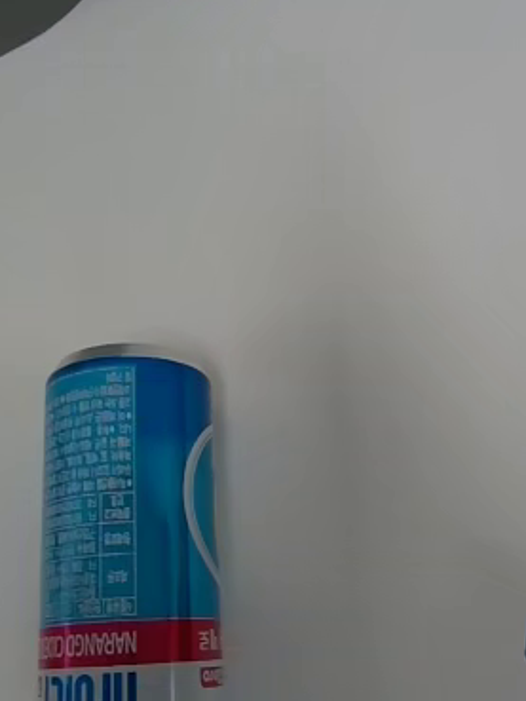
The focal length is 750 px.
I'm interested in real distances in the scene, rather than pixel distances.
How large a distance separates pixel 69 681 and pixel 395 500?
116 mm

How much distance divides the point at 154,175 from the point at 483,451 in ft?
0.544

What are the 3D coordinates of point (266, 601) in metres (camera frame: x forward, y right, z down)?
(0.236, 0.001, 0.081)

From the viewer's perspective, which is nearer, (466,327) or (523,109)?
(466,327)

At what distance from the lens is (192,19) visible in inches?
13.16

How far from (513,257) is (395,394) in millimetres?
67

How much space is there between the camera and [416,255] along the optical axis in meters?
0.277

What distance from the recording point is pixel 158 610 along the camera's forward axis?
0.192 m

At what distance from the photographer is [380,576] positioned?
23.4 centimetres

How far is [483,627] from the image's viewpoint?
224 millimetres

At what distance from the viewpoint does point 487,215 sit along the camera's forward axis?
280mm

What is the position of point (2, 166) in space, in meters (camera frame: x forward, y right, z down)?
(0.317, -0.109, -0.076)

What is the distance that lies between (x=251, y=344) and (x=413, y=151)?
0.325 ft

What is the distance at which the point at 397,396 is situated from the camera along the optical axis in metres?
0.257

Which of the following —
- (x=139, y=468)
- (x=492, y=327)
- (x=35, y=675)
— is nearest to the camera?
(x=139, y=468)

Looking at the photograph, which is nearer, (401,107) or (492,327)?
(492,327)

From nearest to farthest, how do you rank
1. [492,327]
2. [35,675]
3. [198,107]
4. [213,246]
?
[35,675], [492,327], [213,246], [198,107]

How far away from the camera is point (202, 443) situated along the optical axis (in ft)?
0.735

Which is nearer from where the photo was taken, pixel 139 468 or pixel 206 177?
pixel 139 468

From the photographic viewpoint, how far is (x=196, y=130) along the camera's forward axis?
311 mm

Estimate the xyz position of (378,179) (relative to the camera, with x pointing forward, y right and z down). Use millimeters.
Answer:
(292, 44, -64)

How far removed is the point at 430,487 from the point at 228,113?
171 millimetres

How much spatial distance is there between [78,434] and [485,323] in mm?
144
